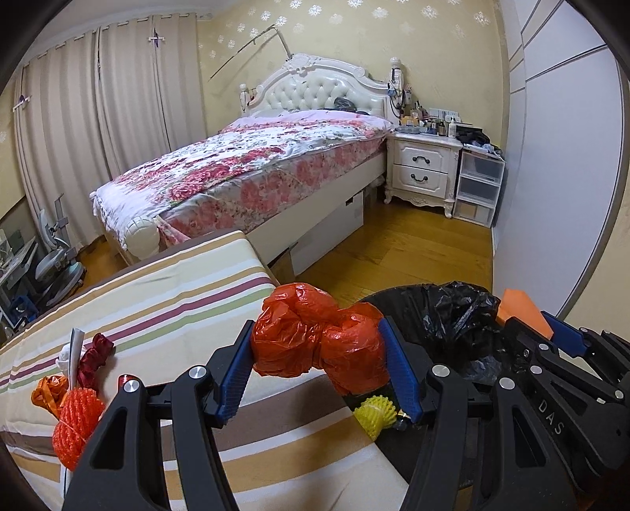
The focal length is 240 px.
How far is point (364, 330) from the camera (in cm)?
10.3
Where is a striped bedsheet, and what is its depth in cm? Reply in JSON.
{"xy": [294, 449], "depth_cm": 11.5}
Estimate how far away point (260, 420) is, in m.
0.132
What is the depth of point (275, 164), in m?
0.790
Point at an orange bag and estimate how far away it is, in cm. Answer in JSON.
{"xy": [302, 330], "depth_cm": 10.6}
